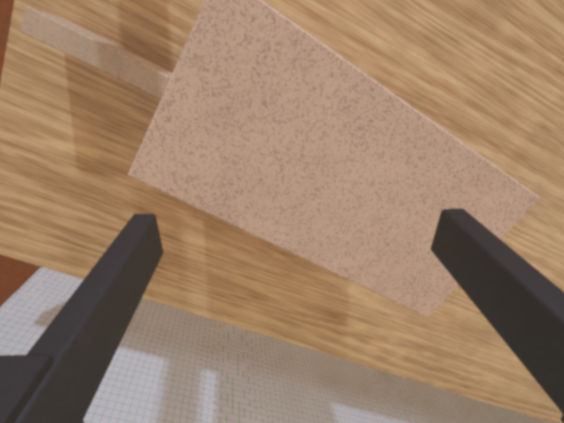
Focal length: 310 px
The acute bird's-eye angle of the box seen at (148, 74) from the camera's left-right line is 28 deg.
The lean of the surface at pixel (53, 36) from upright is 90 deg.
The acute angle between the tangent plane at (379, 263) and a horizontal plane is 0 deg.
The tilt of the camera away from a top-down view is 25 deg.
